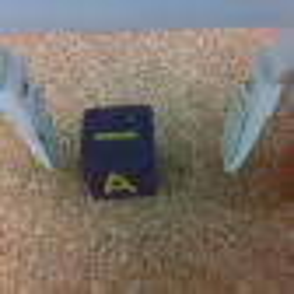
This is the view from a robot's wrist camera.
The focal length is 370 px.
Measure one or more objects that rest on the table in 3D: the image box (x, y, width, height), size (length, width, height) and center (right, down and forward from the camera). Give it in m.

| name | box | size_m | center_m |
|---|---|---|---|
| dark purple cube | [80, 105, 78, 95] | [0.035, 0.035, 0.037] | [-0.013, 0.004, 0.188] |

